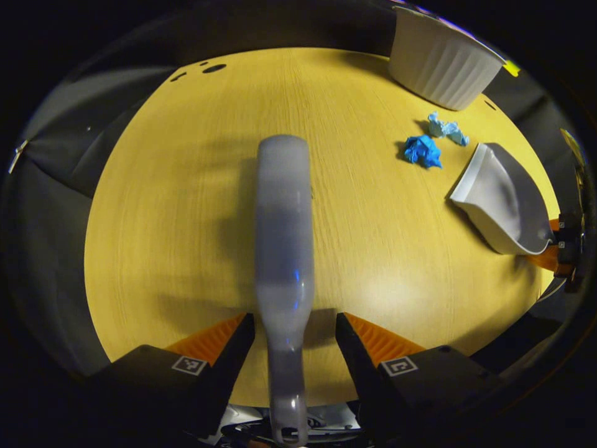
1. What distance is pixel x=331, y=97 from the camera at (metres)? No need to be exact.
Looks like 0.23 m.
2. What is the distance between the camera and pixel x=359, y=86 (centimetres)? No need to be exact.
24 cm, roughly.
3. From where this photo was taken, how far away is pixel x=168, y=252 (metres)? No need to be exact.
Approximately 0.15 m.
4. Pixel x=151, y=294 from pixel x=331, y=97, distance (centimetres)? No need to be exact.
I'd say 35 cm.
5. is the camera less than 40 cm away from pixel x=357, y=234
Yes.
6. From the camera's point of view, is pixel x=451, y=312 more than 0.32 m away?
No.
